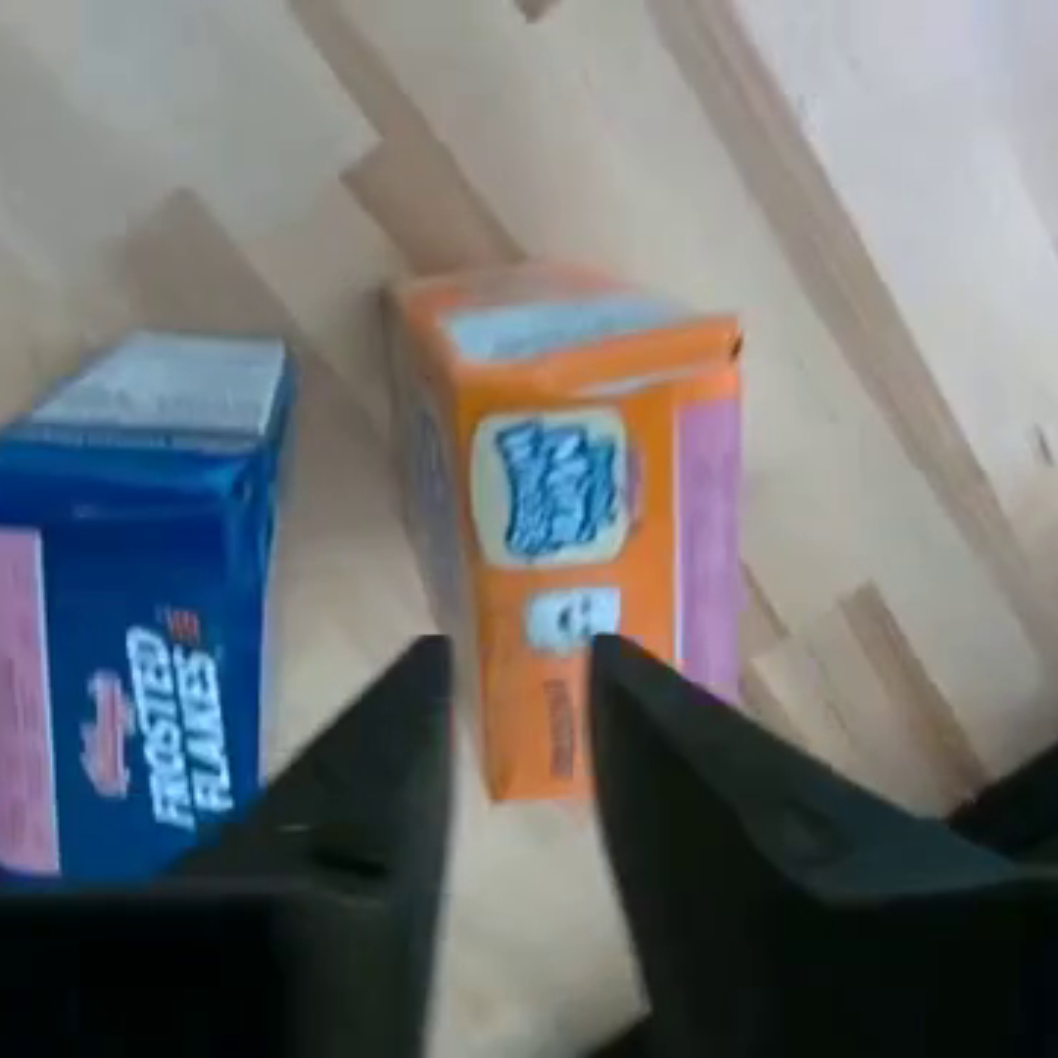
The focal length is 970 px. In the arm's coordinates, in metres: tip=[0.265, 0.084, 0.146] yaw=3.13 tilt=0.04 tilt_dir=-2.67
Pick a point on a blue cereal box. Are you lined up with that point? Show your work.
Blue cereal box: at (119, 489)
Going straight down, the gripper lands at: (514, 574)
Gap right in the image ~ -0.055 m
Gap up in the image ~ 0.013 m
Image right, in the arm's axes = (cos(yaw), sin(yaw)) = (cos(3.13), sin(3.13)) = (-1.000, 0.012)
Image up, in the arm's axes = (-sin(yaw), cos(yaw)) = (-0.012, -1.000)
Move = gap right * image right + gap up * image up = -0.055 * (-1.000, 0.012) + 0.013 * (-0.012, -1.000) = (0.055, -0.014) m
Target = tip + move = (0.265, 0.084) + (0.055, -0.014) = (0.320, 0.070) m
Distance to move = sqrt(0.055**2 + (-0.014)**2) = 0.057 m
Lined up (within 0.02 m)? 0.057 >= 0.02, so no
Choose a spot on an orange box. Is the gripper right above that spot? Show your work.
Orange box: at (568, 421)
Going straight down, the gripper lands at: (514, 574)
Gap right in the image ~ 0.007 m
Gap up in the image ~ 0.022 m
Image right, in the arm's axes = (cos(yaw), sin(yaw)) = (cos(3.13), sin(3.13)) = (-1.000, 0.012)
Image up, in the arm's axes = (-sin(yaw), cos(yaw)) = (-0.012, -1.000)
Move = gap right * image right + gap up * image up = 0.007 * (-1.000, 0.012) + 0.022 * (-0.012, -1.000) = (-0.007, -0.022) m
Target = tip + move = (0.265, 0.084) + (-0.007, -0.022) = (0.258, 0.062) m
Distance to move = sqrt((-0.007)**2 + (-0.022)**2) = 0.023 m
Lined up (within 0.02 m)? 0.023 >= 0.02, so no
